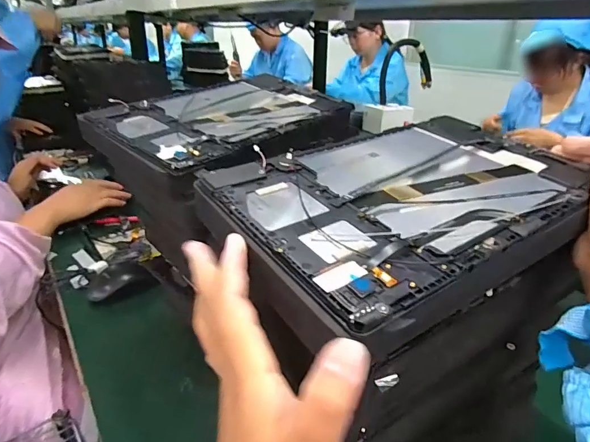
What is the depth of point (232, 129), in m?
0.396
